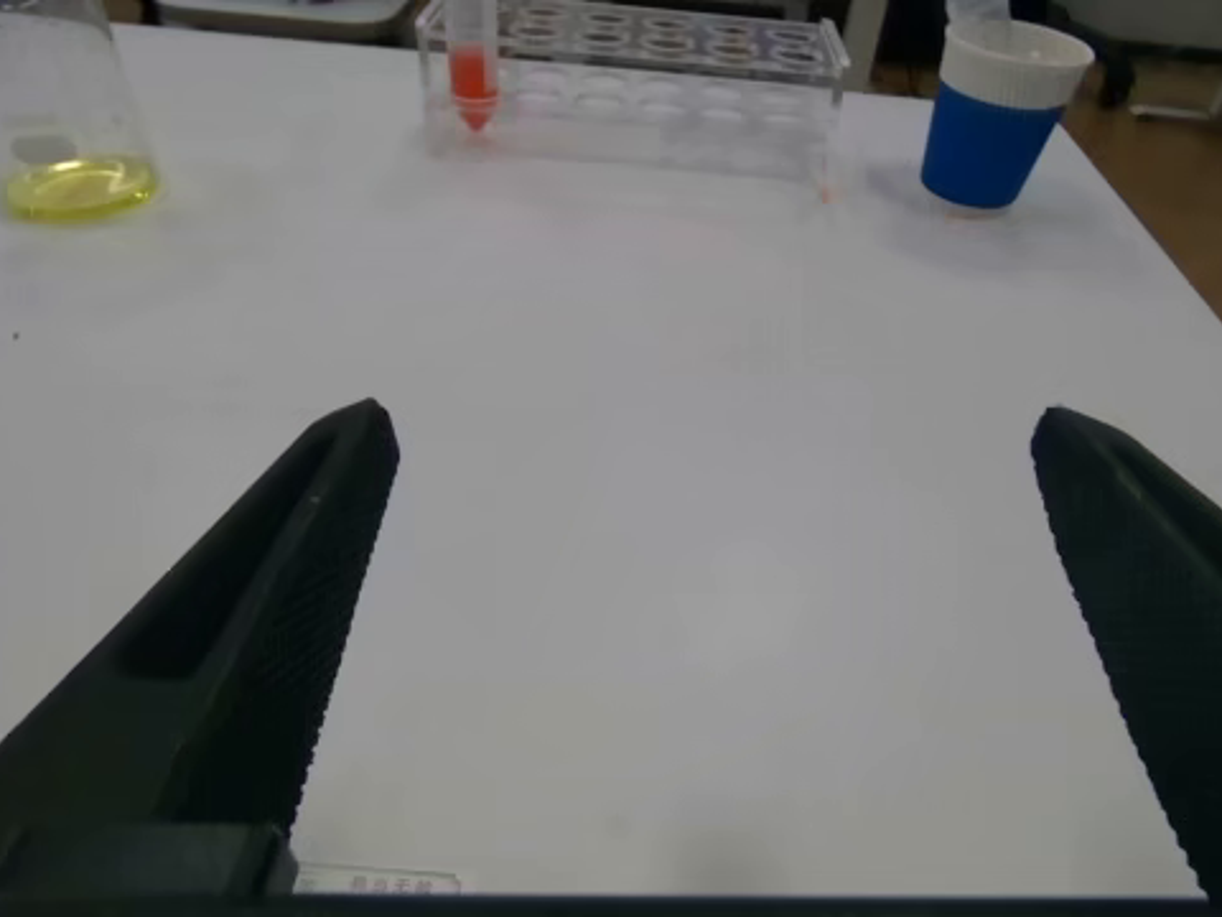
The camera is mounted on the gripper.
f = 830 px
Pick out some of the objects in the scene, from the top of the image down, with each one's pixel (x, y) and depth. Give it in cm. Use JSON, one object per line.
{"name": "tube with red liquid", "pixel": [467, 34], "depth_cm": 45.1}
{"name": "clear test tube rack", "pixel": [614, 82], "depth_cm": 50.6}
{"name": "blue paper cup", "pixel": [1006, 85], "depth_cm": 42.9}

